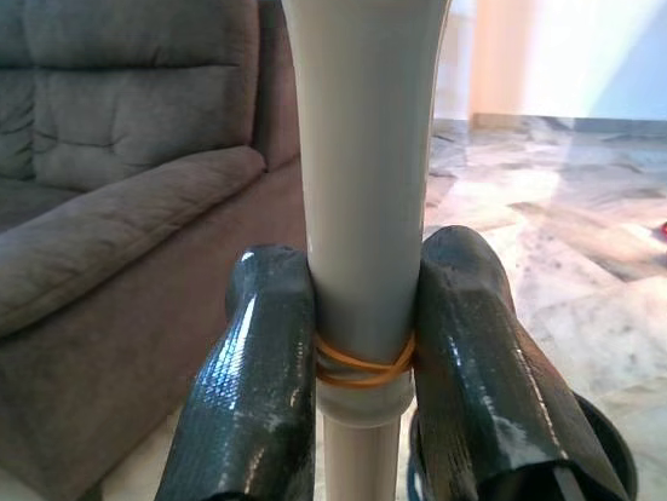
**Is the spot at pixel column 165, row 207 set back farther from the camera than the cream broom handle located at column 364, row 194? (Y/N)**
Y

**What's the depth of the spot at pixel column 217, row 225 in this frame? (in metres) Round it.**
1.01

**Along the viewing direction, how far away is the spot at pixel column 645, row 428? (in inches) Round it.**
42

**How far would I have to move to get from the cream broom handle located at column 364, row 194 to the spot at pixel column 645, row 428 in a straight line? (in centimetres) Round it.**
124

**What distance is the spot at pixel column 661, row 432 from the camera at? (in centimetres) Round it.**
104

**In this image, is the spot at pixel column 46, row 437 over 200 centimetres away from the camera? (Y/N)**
N

